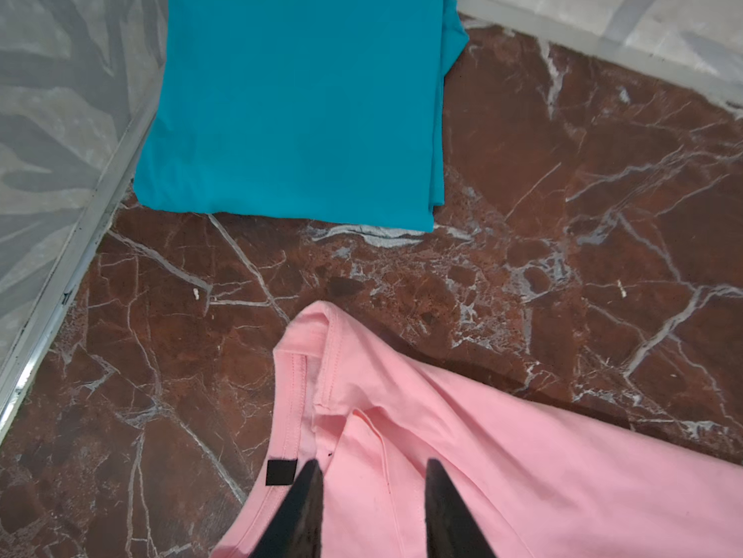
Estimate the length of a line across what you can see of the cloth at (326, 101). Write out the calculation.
Physical size: about 21.8 cm
Opposite edges: (162, 89), (441, 111)
Size in pixels = sqrt((441 - 162)^2 + (111 - 89)^2) = 280 px
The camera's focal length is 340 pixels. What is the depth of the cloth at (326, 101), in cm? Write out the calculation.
Depth = focal length * physical size / size in pixels = 340 * 21.8 / 280 = 26.5 cm
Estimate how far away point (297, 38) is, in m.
0.258
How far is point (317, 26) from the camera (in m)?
0.257
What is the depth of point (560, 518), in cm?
23.0
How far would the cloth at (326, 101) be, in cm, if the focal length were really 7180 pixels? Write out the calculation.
Depth = focal length * physical size / size in pixels = 7180 * 21.8 / 280 = 559.0 cm
